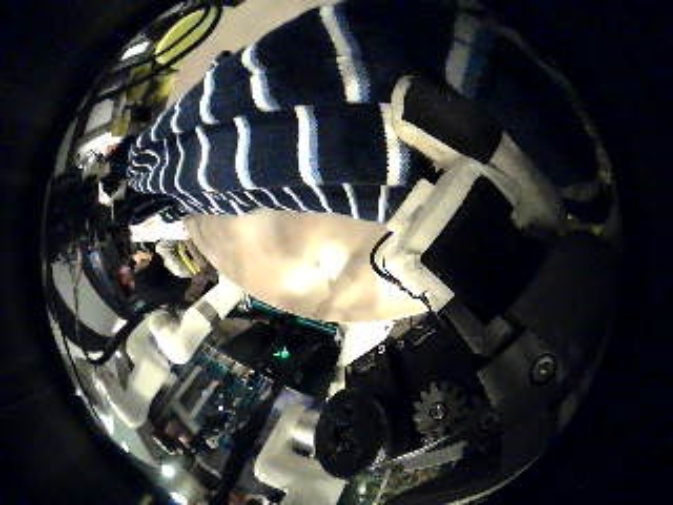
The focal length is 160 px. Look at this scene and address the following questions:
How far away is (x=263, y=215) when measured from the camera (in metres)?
0.27

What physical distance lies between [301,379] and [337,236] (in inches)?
16.26

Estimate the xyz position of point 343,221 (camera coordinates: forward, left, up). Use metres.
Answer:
(0.231, -0.019, 0.039)

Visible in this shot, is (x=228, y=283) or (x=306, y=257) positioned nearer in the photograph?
(x=306, y=257)

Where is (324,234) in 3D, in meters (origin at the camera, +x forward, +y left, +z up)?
(0.249, 0.009, 0.022)

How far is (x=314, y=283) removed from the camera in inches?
11.83

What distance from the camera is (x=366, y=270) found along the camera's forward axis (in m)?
0.25

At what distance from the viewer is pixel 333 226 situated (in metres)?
0.24

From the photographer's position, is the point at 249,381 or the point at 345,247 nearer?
the point at 345,247

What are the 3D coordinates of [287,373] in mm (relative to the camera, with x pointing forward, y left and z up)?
(366, 123, -353)

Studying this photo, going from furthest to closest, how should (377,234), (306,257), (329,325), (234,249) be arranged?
(329,325) → (234,249) → (306,257) → (377,234)

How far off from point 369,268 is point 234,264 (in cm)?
32.0

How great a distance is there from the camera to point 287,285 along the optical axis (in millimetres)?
327

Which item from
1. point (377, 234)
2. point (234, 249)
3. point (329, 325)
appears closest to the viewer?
point (377, 234)

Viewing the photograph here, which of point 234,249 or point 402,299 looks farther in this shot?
point 234,249

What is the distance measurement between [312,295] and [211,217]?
0.977 feet

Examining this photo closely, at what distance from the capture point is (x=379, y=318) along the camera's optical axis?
0.952 feet

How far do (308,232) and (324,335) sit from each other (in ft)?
1.23

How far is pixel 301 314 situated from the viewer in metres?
0.36

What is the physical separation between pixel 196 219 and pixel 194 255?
0.60 metres

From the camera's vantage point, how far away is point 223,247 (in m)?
0.34

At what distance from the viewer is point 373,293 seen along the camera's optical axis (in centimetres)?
26.9

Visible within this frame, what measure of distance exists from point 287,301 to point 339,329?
0.18 meters
